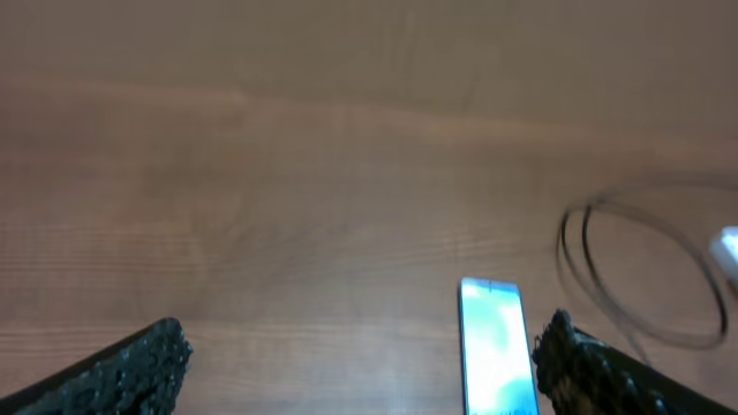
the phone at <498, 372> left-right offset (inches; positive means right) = 5.4
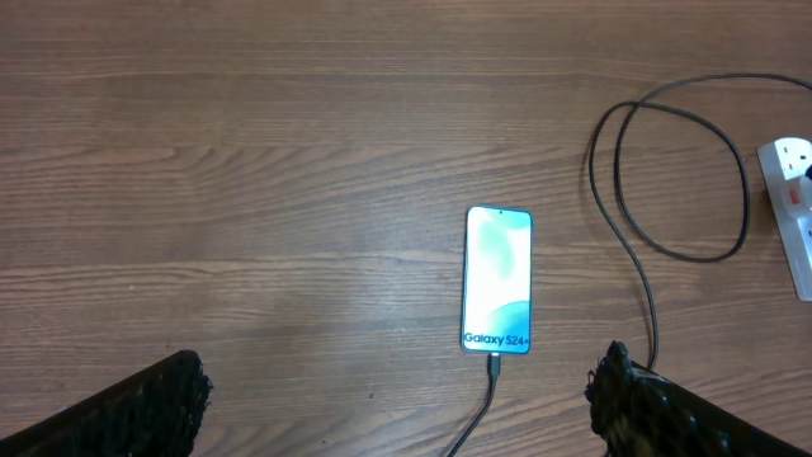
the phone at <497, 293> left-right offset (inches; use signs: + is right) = 3.9
